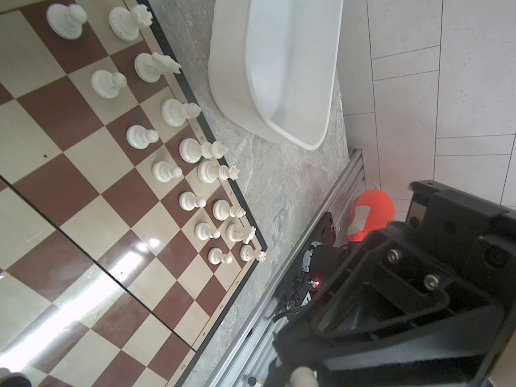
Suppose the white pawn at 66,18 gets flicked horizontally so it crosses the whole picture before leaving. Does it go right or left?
Right
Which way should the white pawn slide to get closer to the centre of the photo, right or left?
Right
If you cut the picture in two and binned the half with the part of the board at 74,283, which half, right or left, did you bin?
Left
